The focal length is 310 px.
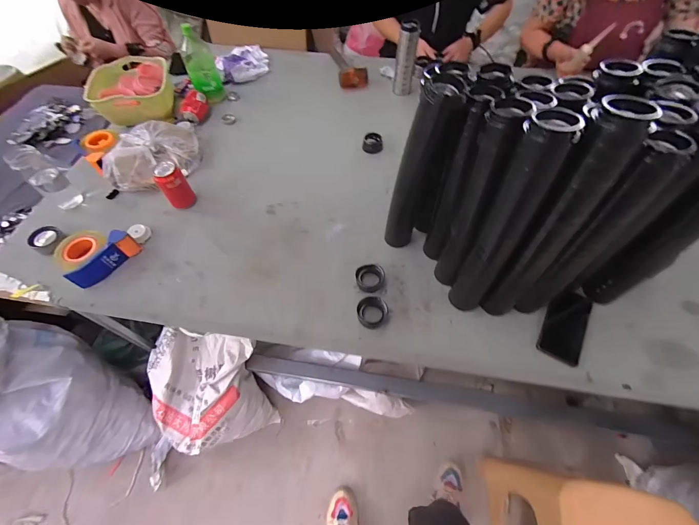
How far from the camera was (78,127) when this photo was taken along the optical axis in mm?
1213

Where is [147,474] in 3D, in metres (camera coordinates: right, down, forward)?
(-0.695, 0.731, 1.069)

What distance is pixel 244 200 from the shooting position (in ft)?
3.026

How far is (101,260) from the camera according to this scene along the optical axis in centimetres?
68.2

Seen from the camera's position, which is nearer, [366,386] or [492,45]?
[366,386]

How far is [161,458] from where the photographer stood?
3.473 feet

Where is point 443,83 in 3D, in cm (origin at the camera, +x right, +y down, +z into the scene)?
(13.6, -26.0, 45.1)

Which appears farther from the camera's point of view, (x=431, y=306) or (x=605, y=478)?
(x=605, y=478)

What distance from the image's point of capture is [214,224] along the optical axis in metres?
0.840

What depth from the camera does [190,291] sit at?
0.693m

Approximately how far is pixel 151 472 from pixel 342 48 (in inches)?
101.03

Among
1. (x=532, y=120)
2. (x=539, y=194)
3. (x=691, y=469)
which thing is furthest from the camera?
(x=691, y=469)

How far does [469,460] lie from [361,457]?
380 millimetres

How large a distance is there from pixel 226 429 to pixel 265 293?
24.55 inches

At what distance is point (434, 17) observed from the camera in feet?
3.710

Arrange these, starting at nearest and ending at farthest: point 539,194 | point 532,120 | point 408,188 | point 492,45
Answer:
1. point 532,120
2. point 539,194
3. point 408,188
4. point 492,45

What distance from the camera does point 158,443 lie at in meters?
1.077

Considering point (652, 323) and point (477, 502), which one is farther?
point (477, 502)

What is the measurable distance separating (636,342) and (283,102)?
1.168 meters

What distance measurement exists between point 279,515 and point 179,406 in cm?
48.4

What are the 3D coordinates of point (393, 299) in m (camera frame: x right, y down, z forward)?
(0.096, 0.080, 0.676)

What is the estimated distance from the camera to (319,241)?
0.784 metres

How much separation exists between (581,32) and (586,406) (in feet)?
4.266
